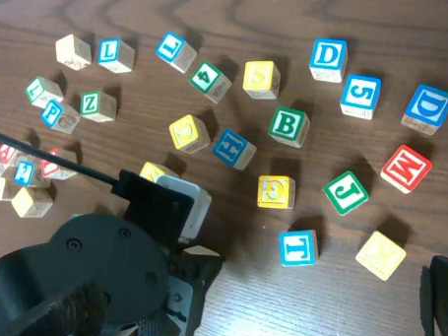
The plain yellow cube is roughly 3cm across.
